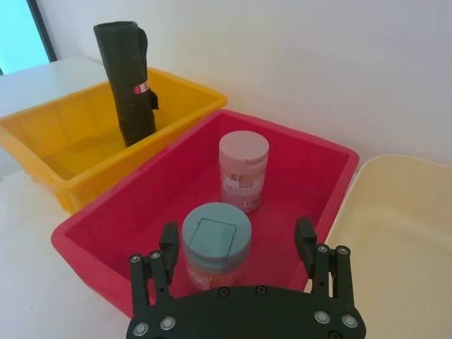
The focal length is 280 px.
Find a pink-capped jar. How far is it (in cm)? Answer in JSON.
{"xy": [244, 170], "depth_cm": 26.1}
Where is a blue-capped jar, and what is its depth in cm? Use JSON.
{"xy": [217, 244], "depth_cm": 18.4}
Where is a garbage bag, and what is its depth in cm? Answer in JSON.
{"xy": [128, 80], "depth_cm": 31.9}
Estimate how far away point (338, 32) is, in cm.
30.2
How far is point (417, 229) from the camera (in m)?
0.291
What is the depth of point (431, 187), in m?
0.271
